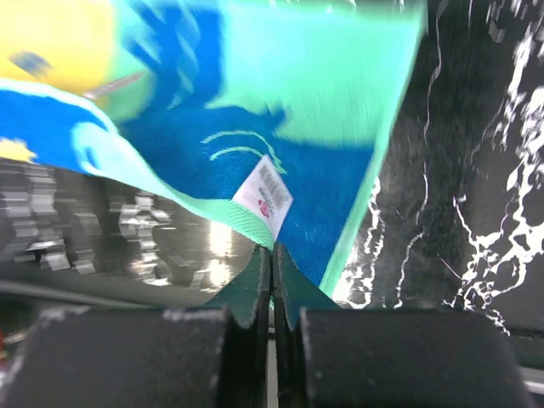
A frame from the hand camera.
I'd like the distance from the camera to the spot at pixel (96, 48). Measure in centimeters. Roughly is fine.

30 cm

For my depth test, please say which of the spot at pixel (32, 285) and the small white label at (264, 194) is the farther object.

The spot at pixel (32, 285)

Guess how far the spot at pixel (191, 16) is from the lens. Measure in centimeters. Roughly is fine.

28 cm

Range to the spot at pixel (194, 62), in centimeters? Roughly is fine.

29 cm

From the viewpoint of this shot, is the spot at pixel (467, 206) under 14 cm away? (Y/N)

N

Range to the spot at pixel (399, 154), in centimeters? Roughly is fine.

29 cm

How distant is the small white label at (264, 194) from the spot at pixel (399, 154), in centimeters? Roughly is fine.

16 cm

